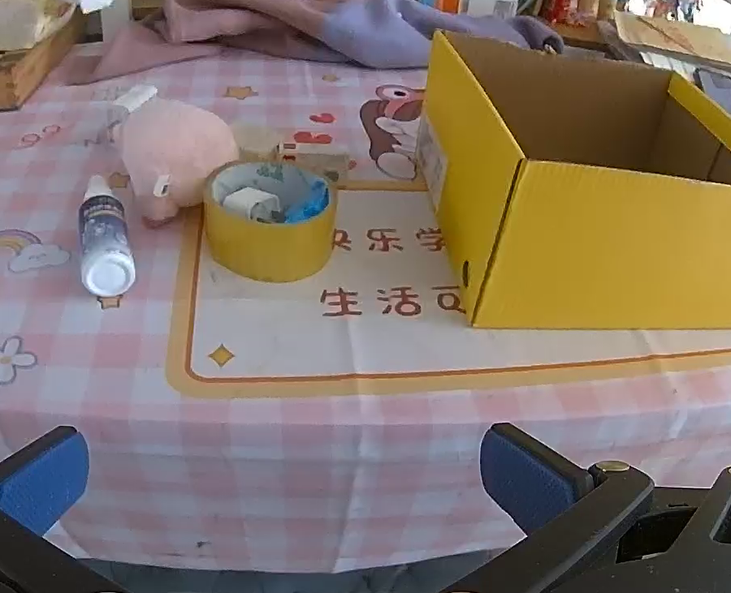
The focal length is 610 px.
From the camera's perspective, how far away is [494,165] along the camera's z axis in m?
0.328

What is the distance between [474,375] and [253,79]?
0.437 metres

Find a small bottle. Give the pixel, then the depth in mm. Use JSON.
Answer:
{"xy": [106, 239], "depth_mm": 340}

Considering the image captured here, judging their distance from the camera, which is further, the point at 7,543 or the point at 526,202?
the point at 526,202

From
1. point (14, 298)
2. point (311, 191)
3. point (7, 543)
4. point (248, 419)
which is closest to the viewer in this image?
point (7, 543)

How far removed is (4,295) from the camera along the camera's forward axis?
13.24 inches

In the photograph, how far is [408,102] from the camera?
61.1cm

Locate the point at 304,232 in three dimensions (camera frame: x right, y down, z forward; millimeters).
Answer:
(-36, -39, 365)

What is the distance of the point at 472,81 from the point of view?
0.367 metres

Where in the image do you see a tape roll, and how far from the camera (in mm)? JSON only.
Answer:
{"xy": [270, 232], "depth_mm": 358}

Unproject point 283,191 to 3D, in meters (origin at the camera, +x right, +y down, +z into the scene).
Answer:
(-0.055, -0.071, 0.404)

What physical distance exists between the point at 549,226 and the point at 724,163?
232 millimetres

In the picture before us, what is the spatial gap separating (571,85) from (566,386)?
26.8 centimetres

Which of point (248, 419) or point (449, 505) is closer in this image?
point (248, 419)

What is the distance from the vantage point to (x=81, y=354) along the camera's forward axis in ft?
1.028

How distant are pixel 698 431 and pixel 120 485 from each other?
36.7 cm

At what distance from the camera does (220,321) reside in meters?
0.346

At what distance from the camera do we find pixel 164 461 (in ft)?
1.007

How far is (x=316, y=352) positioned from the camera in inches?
13.32

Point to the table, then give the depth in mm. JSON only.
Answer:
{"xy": [284, 453], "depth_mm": 309}

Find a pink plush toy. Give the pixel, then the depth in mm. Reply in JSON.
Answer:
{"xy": [174, 153], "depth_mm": 373}
